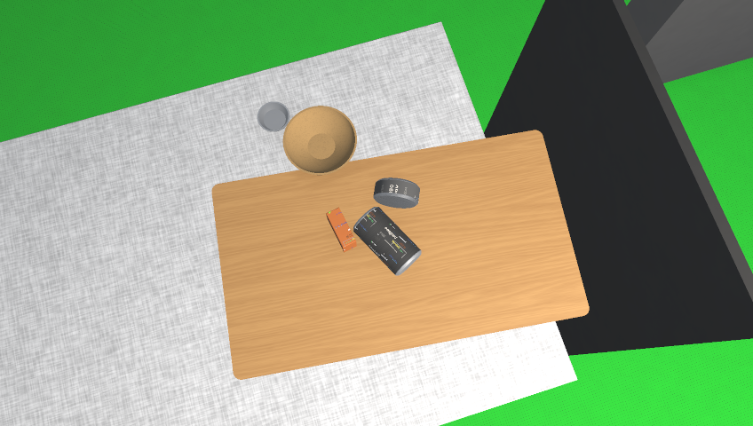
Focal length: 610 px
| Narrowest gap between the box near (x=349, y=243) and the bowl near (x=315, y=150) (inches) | 3 |
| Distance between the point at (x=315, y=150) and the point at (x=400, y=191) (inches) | 8 |
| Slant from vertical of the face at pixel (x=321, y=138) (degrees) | 89 |
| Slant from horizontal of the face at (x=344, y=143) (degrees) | 33 |
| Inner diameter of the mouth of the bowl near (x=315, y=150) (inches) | 5 |
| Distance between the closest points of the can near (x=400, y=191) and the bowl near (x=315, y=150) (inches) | 3 |
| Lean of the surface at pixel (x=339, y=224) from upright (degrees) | 90 |
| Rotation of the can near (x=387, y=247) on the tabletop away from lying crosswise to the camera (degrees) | 47 |
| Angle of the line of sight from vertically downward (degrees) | 15 |
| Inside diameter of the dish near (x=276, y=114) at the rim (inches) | 2 |
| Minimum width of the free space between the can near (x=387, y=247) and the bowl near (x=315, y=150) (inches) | 4 |
